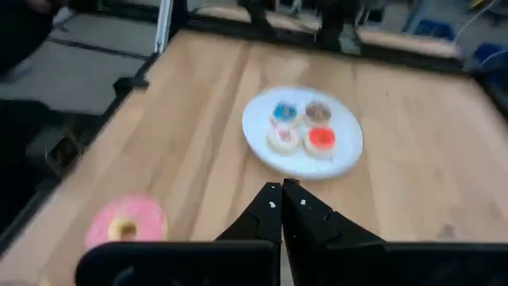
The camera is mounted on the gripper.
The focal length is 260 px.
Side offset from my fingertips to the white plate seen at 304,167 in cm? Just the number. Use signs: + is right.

+6.1

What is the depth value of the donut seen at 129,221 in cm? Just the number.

28.1

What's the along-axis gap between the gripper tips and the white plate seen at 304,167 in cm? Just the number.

24.3

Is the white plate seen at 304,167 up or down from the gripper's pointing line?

down

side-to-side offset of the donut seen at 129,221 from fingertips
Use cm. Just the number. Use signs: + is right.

-14.9

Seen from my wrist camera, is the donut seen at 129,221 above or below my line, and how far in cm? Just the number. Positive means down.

+12.3

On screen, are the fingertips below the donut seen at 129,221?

no

